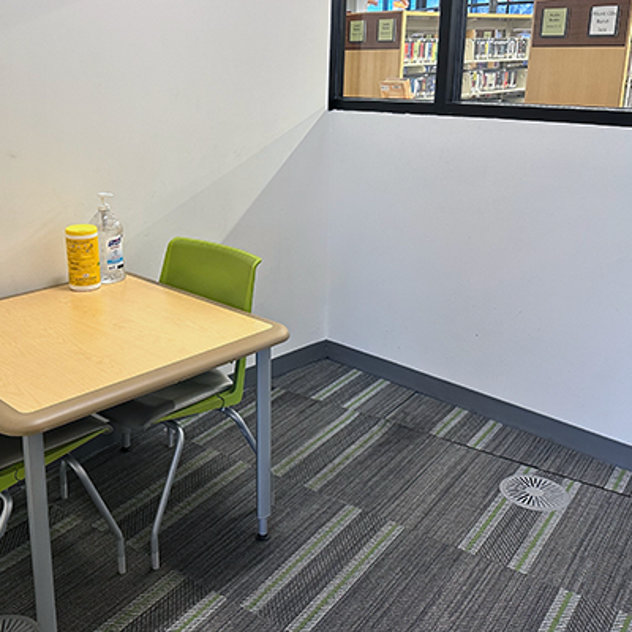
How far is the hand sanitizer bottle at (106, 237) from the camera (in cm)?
252.0
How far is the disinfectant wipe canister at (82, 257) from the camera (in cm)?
238.9
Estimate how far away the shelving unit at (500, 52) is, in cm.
289.8
